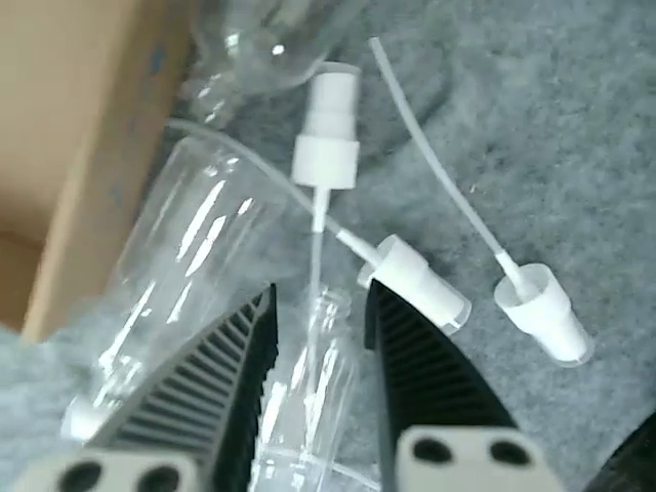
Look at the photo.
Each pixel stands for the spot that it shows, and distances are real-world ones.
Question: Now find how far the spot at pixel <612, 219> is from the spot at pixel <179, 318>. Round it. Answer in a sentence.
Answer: Measured point to point, the spot at pixel <179, 318> and the spot at pixel <612, 219> are 18 centimeters apart.

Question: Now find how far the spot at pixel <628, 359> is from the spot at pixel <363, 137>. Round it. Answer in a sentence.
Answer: Measured point to point, the spot at pixel <363, 137> and the spot at pixel <628, 359> are 15 centimeters apart.

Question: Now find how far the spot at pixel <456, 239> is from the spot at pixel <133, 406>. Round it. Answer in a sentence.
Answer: Measured point to point, the spot at pixel <133, 406> and the spot at pixel <456, 239> are 14 centimeters apart.

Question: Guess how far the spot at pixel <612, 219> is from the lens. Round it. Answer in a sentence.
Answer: From the lens, the spot at pixel <612, 219> is about 18 centimeters away.

